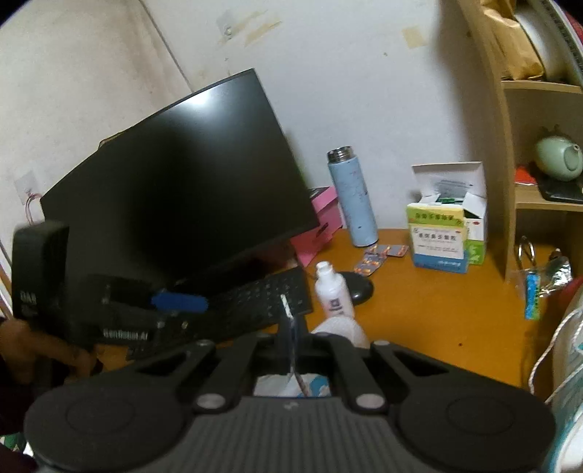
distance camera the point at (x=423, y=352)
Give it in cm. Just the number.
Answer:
30.9
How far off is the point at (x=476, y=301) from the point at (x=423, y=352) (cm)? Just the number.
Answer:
11.9
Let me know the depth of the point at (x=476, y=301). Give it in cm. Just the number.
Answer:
33.2
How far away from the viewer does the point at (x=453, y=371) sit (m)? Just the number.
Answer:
0.063
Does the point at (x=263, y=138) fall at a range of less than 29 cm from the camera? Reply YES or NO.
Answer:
NO
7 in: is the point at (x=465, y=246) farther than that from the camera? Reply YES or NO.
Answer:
YES
